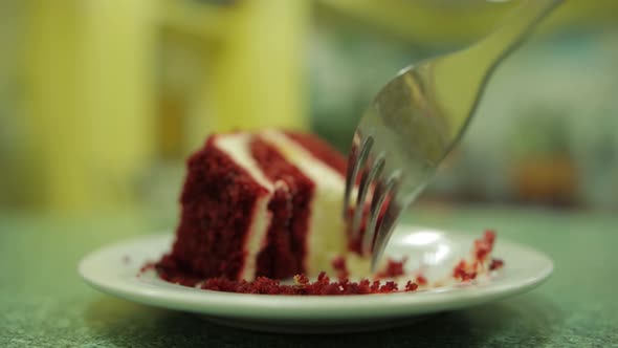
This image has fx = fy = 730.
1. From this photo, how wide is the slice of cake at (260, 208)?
7.1 cm
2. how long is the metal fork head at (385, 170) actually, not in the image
7.7 cm
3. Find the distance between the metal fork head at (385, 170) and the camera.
29.1 cm
